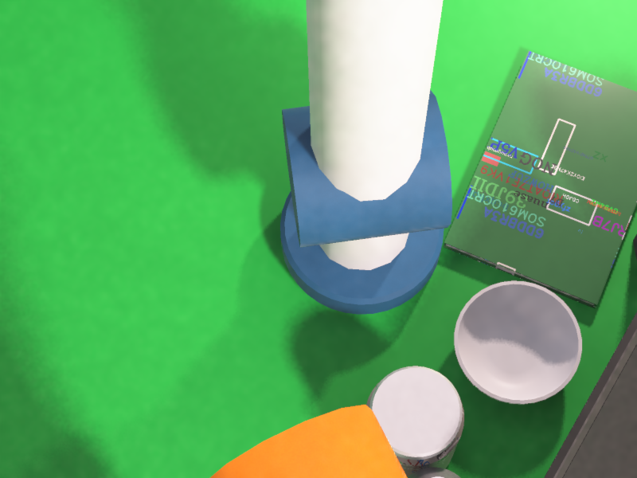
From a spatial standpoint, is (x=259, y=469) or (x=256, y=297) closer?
(x=259, y=469)

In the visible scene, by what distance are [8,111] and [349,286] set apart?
363 mm

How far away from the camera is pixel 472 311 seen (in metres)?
1.149

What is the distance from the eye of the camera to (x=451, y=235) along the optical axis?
118.2cm

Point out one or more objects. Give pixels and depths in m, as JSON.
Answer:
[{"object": "book", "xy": [554, 182], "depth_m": 1.200}]

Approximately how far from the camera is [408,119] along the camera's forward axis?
895mm

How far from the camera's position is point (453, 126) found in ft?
4.043

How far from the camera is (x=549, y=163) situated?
120.6cm

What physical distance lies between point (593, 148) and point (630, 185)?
0.047 metres

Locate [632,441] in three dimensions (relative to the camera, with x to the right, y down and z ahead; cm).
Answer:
(23.3, 15.0, 100.2)

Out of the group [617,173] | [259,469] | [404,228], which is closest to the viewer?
[259,469]

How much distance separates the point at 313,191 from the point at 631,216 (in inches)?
13.34

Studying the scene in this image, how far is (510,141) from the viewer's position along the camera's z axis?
1.214 meters

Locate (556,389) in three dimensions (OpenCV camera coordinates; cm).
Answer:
(19.6, 12.4, 111.3)

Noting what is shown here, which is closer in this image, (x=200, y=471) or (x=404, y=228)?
(x=404, y=228)

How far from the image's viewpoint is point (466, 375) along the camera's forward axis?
1.118 m

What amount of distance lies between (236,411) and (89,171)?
26.0cm

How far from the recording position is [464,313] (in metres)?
1.138
